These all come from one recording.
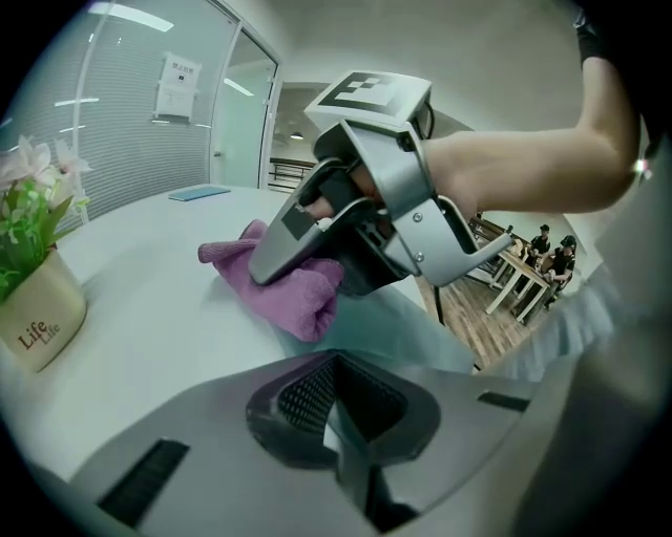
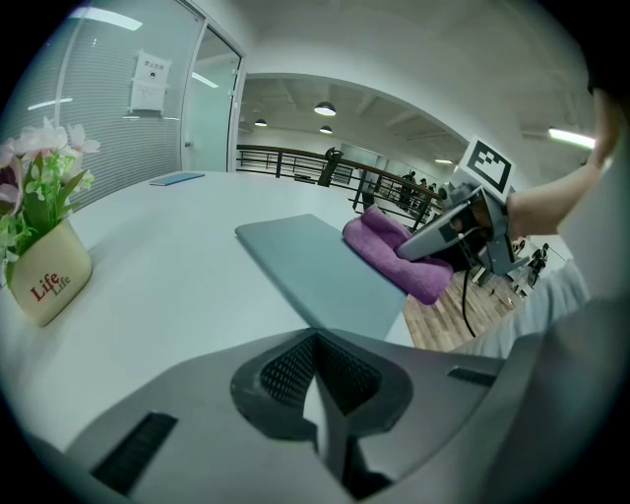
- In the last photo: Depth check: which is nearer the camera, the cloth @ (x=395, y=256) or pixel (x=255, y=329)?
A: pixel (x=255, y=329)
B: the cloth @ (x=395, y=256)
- A
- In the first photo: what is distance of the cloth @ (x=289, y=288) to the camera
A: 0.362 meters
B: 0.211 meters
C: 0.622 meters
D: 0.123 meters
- D
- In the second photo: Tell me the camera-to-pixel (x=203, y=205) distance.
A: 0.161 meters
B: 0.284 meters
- B
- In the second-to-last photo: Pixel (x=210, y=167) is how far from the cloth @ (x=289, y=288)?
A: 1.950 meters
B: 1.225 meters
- A
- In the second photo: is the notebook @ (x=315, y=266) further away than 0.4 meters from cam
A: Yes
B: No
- B
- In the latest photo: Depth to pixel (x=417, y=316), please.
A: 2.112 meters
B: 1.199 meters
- B
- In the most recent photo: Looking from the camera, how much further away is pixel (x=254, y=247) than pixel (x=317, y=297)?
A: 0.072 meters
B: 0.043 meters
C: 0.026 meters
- B
